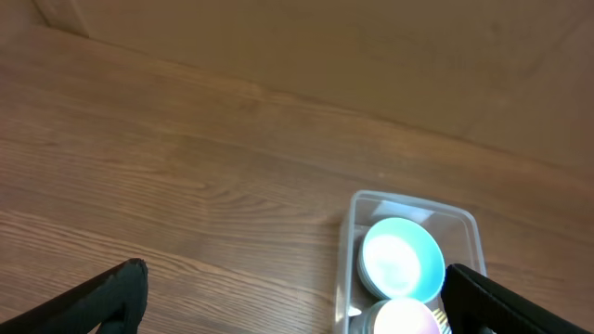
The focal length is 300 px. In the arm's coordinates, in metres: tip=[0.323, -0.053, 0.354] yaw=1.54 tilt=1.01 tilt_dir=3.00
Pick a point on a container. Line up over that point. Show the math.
Container: pixel (448, 222)
Where the gripper would land: (248, 331)
Error right in the image ≈ 0.280 m
Error up in the image ≈ 0.146 m
Image right, in the arm's axes = (cos(yaw), sin(yaw)) = (cos(1.54), sin(1.54)) = (0.031, 1.000)
Image up, in the arm's axes = (-sin(yaw), cos(yaw)) = (-1.000, 0.031)
Move = error right * image right + error up * image up = 0.280 * (0.031, 1.000) + 0.146 * (-1.000, 0.031) = (-0.137, 0.285) m
Goal = tip + move = (0.323, -0.053) + (-0.137, 0.285) = (0.186, 0.232) m
Distance to move = sqrt((-0.137)^2 + 0.285^2) = 0.316 m
Lined up already (within 0.02 m)? 0.316 >= 0.02, so no
